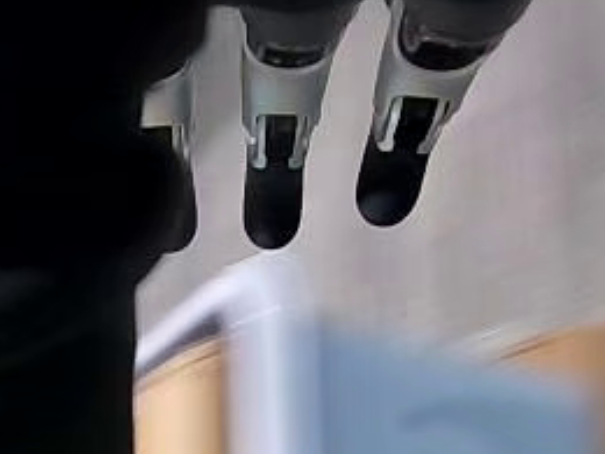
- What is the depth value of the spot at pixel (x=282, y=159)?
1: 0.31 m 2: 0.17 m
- 2
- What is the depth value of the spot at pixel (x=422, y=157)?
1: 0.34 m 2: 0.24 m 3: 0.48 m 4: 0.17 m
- 4
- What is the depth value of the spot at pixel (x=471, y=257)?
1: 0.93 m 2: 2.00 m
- 1
